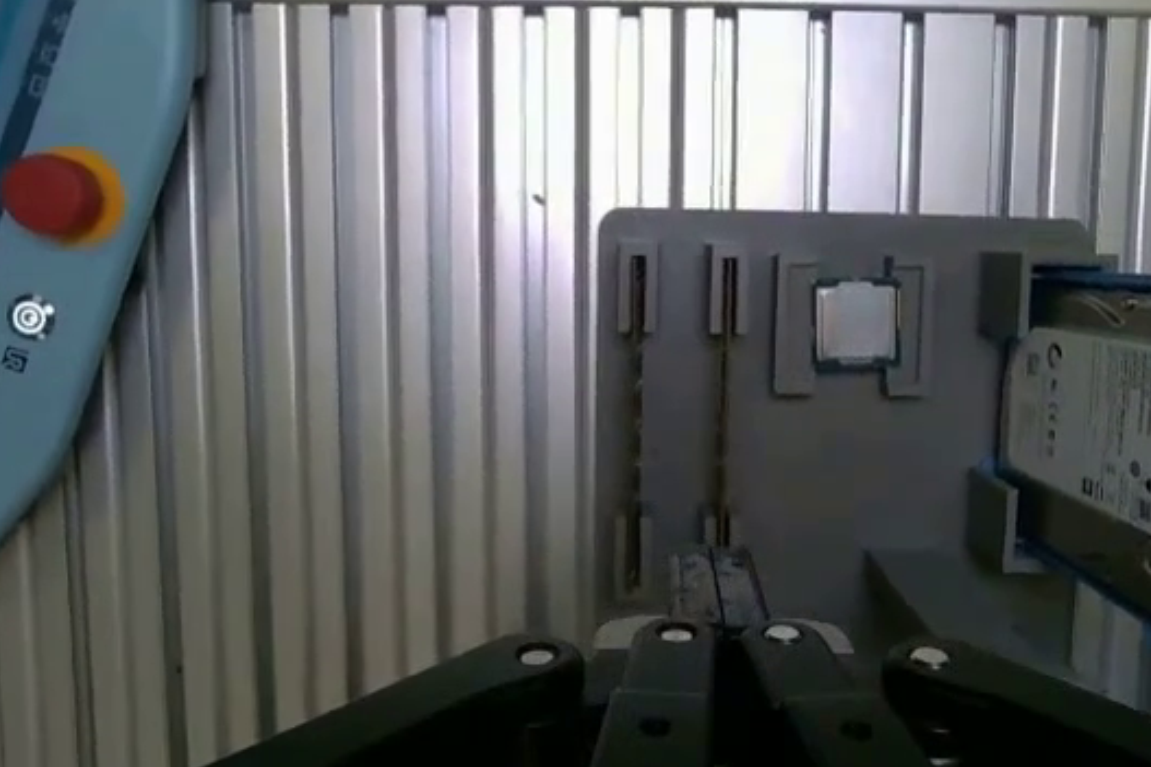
Q1. Does the processor chip stretch wider than 8 cm? Write 1 for yes and 0 for no.
A1. 0

Q2. Tell me the distance from the viewpoint to the hard drive. [centimetres]
A2. 27.4

Q3. Could you estimate how far the ram is from the camera in centimetres?
A3. 36.2

